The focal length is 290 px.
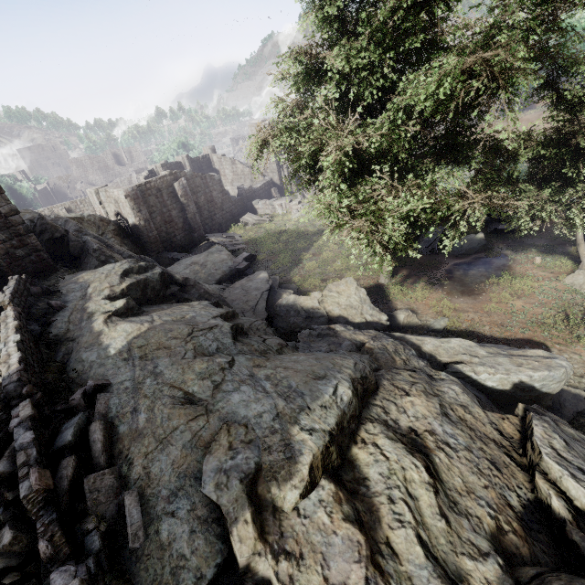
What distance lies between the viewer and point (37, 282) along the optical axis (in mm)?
9195

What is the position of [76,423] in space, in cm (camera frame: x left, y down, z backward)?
(319, 194, -432)

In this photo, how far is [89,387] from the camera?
517cm

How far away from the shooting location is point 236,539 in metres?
2.96

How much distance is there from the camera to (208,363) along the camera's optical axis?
5.35 metres

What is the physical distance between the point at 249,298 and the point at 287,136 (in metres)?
7.71

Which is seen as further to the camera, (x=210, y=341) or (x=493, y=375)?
(x=493, y=375)

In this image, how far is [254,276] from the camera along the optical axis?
18.2m

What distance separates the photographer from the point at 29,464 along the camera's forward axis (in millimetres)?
3482

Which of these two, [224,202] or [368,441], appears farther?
[224,202]

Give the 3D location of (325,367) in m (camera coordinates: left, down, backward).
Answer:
(-0.60, 1.36, -5.29)

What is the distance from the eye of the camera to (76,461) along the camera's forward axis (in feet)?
12.7

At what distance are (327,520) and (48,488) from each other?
3.17 meters

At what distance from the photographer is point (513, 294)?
1332 cm

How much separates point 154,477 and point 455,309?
13378 millimetres

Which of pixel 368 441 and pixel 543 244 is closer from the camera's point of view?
pixel 368 441

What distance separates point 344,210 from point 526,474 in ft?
21.2

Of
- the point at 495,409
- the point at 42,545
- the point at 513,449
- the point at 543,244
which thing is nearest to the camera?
the point at 42,545

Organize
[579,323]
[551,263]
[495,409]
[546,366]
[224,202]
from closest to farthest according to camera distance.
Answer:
[495,409] → [546,366] → [579,323] → [551,263] → [224,202]

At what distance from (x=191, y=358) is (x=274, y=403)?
2.12m

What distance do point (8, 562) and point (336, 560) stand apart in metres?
3.34

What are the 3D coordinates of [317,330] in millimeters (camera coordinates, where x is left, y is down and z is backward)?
(-786, 1185, -9141)

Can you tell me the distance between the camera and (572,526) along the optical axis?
3.60 meters
